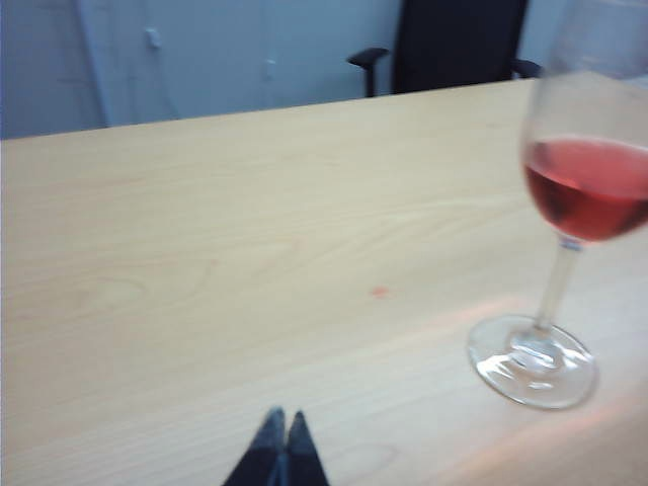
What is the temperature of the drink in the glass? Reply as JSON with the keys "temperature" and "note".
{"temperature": null, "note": "The photo can't show how warm or cold the drink is."}

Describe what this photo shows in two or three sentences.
A stemmed glass with some liquid in it stands on the right side of a wooden-looking table. The tips of a gripper poke in at the bottom edge, and a chair with armrests sits behind the table in front of a wall.

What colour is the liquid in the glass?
Pinkish red

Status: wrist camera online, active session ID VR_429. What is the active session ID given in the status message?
The active session ID is VR_429.

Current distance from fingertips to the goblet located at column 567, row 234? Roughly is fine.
174mm

